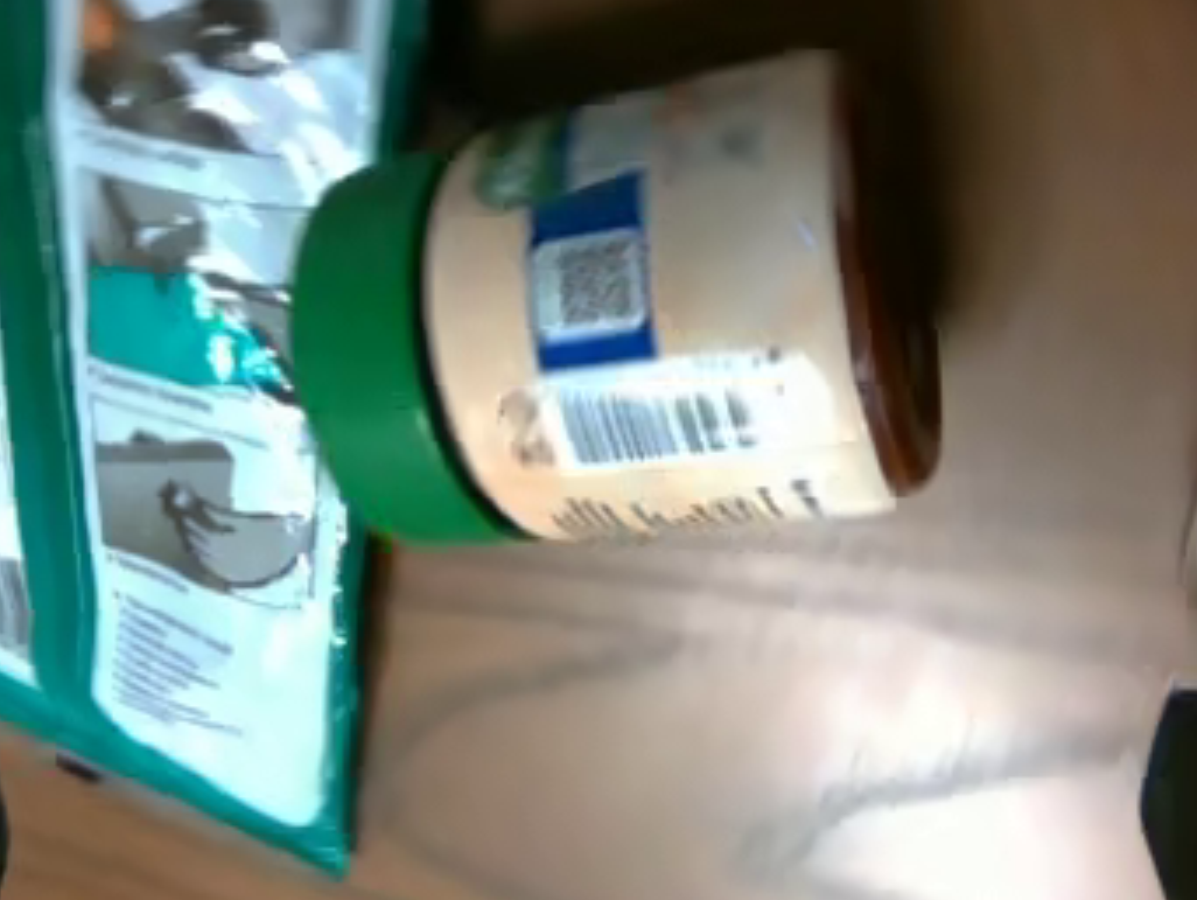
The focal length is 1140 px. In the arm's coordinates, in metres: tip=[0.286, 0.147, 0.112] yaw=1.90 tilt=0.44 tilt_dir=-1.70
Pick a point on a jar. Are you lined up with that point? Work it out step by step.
Jar: pixel (617, 344)
Where the gripper would land: (739, 548)
Offset right in the image ≈ -0.015 m
Offset up in the image ≈ 0.028 m
Image right, in the arm's axes = (cos(yaw), sin(yaw)) = (cos(1.90), sin(1.90)) = (-0.323, 0.946)
Image up, in the arm's axes = (-sin(yaw), cos(yaw)) = (-0.946, -0.323)
Move = offset right × image right + offset up × image up = -0.015 × (-0.323, 0.946) + 0.028 × (-0.946, -0.323) = (-0.022, -0.023) m
Target = tip + move = (0.286, 0.147) + (-0.022, -0.023) = (0.264, 0.124) m
Length of the move = √((-0.022)² + (-0.023)²) = 0.032 m
Lined up (within 0.02 m)? 0.032 ≥ 0.02, so no
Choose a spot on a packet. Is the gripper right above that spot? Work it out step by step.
Packet: pixel (106, 19)
Where the gripper would land: (739, 548)
Offset right in the image ≈ -0.119 m
Offset up in the image ≈ 0.072 m
Image right, in the arm's axes = (cos(yaw), sin(yaw)) = (cos(1.90), sin(1.90)) = (-0.323, 0.946)
Image up, in the arm's axes = (-sin(yaw), cos(yaw)) = (-0.946, -0.323)
Move = offset right × image right + offset up × image up = -0.119 × (-0.323, 0.946) + 0.072 × (-0.946, -0.323) = (-0.030, -0.136) m
Target = tip + move = (0.286, 0.147) + (-0.030, -0.136) = (0.256, 0.011) m
Length of the move = √((-0.030)² + (-0.136)²) = 0.139 m
Lined up (within 0.02 m)? 0.139 ≥ 0.02, so no
